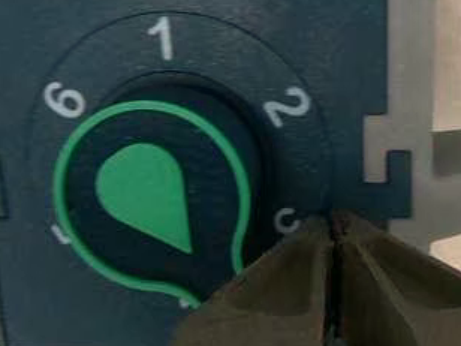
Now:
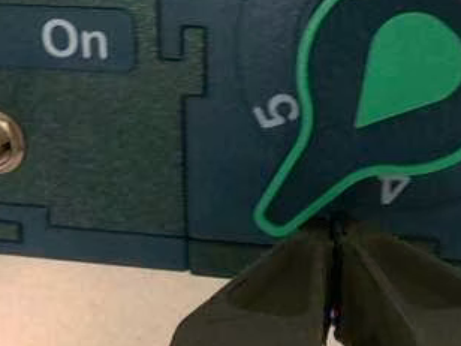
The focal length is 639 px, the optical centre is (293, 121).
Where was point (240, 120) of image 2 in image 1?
[40, 238]
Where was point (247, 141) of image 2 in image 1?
[50, 257]
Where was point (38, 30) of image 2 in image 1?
out of view
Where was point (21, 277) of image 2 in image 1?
out of view
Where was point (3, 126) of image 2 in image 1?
out of view
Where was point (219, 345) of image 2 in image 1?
on the gripper
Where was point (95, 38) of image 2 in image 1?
out of view
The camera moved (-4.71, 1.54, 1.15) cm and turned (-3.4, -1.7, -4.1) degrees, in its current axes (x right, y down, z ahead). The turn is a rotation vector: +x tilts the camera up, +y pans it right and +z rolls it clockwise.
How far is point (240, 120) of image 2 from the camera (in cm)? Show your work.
Match in image 1: (40, 238)
Lens distortion: small
Corrected for the turn = (40, 238) rotated by (3.4, 1.7, 4.1) degrees = (57, 181)
Parallax in x = 57 - 240 = -183 px
Pixels from centre = 57 - 293 = -236 px
Depth = (focal length * move right - pixels from centre * move ahead) / parallax = (639 * (-4.71) - (-236) * 1.15) / (-183) = (-3009.69 - (-271.4)) / (-183) = -2738.29 / (-183) = 15.0 cm
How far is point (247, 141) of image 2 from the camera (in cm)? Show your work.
Match in image 1: (50, 257)
Lens distortion: small
Corrected for the turn = (50, 257) rotated by (3.4, 1.7, 4.1) degrees = (66, 200)
Parallax in x = 66 - 247 = -181 px
Pixels from centre = 66 - 293 = -227 px
Depth = (focal length * move right - pixels from centre * move ahead) / parallax = (639 * (-4.71) - (-227) * 1.15) / (-181) = (-3009.69 - (-261.05)) / (-181) = -2748.64 / (-181) = 15.2 cm
